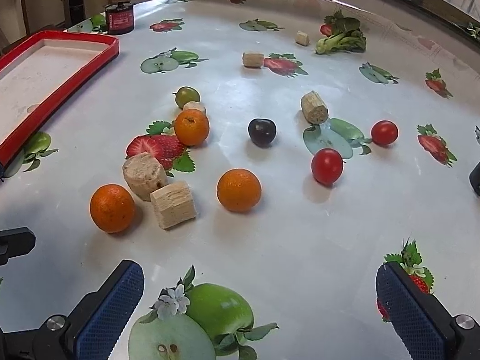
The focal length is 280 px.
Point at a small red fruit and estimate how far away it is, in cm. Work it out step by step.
Position in the image: (328, 161)
Edge pixels: (327, 148), (327, 185)
Span in the image = 185 - 148 = 37 px
Physical span ~ 3.4 cm
Depth = focal length * physical span / span in the image = 280 * 3.4 / 37 = 25.7 cm
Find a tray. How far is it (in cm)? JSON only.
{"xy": [50, 62], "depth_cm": 33.7}
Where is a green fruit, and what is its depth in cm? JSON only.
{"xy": [172, 352], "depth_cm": 15.2}
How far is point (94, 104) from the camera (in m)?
0.29
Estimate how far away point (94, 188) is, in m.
0.22
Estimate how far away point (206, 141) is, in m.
0.28
